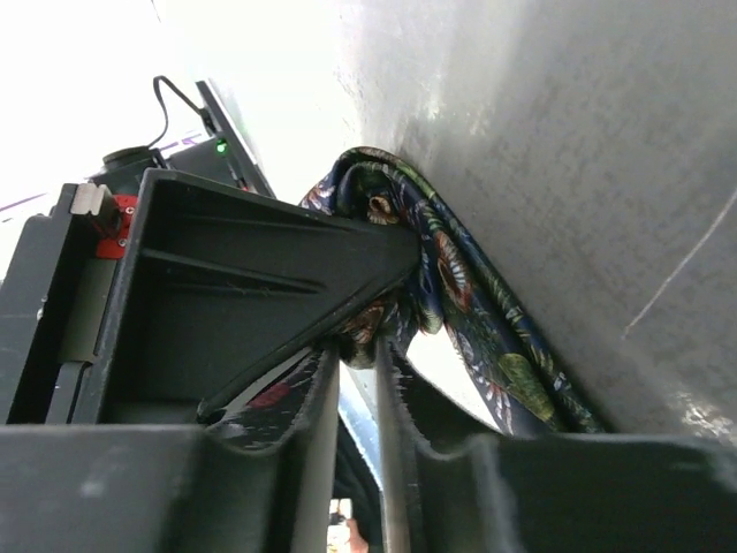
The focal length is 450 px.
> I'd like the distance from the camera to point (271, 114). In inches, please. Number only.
10.8
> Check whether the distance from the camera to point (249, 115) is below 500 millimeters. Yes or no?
yes
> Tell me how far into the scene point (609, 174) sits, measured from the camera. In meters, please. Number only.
0.072
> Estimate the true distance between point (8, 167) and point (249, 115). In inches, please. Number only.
23.2
